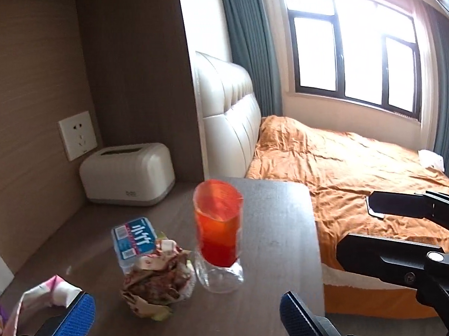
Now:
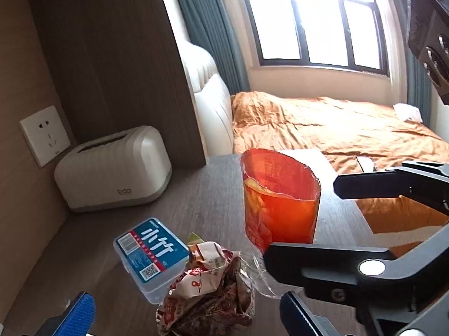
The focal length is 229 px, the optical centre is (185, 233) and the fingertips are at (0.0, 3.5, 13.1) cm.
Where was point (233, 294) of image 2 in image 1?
[171, 275]
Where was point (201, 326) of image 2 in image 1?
[145, 290]
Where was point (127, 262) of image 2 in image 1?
[116, 245]
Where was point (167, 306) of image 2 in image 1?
[129, 274]
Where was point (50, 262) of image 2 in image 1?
[63, 236]
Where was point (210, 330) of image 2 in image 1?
[150, 294]
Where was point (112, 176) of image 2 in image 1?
[123, 179]
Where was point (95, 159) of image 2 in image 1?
[112, 164]
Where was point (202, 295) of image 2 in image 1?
[151, 270]
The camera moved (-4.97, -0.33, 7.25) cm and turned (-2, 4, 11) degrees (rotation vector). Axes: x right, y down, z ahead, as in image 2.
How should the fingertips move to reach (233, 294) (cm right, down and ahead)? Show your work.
Match in image 1: (171, 275)
Lens distortion: small
With the camera's turn undone = (171, 275) rotated by (2, -4, -11) degrees = (163, 270)
Shift in x = 163 - 233 = -70 px
Pixels from centre = 163 - 185 = -22 px
Depth = (focal length * move right - pixels from centre * move ahead) / shift = (229 * (-4.97) - (-22) * 7.25) / (-70) = (-1138.13 - (-159.5)) / (-70) = -978.63 / (-70) = 14.0 cm
Right of the camera: about 3.1 cm
Down from the camera: about 3.9 cm
From the fingertips = (right, down, depth) - fingertips = (3.1, 3.9, 14.0) - (0.0, 3.5, 13.1) = (3.1, 0.4, 0.9) cm
If I closed now, would that point be between the fingertips? maybe
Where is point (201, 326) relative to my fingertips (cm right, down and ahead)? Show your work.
Match in image 1: (145, 290)
Lens distortion: small
With the camera's turn undone = (145, 290) rotated by (2, -4, -11) degrees = (140, 290)
Shift in x = 140 - 201 = -61 px
Pixels from centre = 140 - 185 = -45 px
Depth = (focal length * move right - pixels from centre * move ahead) / shift = (229 * (-4.97) - (-45) * 7.25) / (-61) = (-1138.13 - (-326.25)) / (-61) = -811.88 / (-61) = 13.3 cm
Right of the camera: about 1.0 cm
Down from the camera: about 5.8 cm
From the fingertips = (right, down, depth) - fingertips = (1.0, 5.8, 13.3) - (0.0, 3.5, 13.1) = (1.0, 2.3, 0.2) cm
If I closed now, would that point be between the fingertips? no
